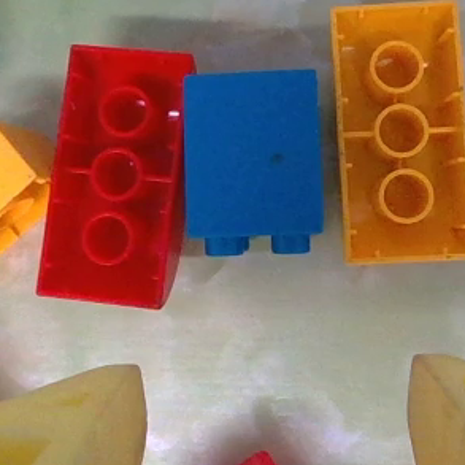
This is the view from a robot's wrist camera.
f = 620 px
Operator: Which vertical edge of the picture, right or left, is furthest from the long yellow brick at (403, 130)?
Options: left | right
Robot: left
Operator: In this photo, which way should my eyes move to go from the long red brick at (119, 175) to the blue brick at (253, 161), right or left?
Options: right | left
Robot: right
Operator: To crop away whatever lies beyond the long yellow brick at (403, 130), on the side opposite the blue brick at (253, 161), which edge of the image would you trim, left or right?
Options: left | right
Robot: right
